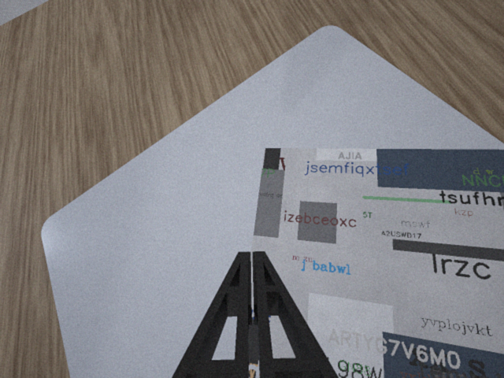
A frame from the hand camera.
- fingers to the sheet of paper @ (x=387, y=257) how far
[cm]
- 11.1 cm
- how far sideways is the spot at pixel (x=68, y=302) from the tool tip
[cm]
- left: 15.9 cm
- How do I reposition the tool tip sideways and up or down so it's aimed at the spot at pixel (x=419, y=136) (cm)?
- right: 13.2 cm; up: 4.7 cm
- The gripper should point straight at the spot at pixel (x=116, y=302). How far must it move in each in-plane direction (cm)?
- left: 11.2 cm; down: 8.6 cm
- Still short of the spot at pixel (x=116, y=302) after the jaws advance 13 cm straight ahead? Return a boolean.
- false
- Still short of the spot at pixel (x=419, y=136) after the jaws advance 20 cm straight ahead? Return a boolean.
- false
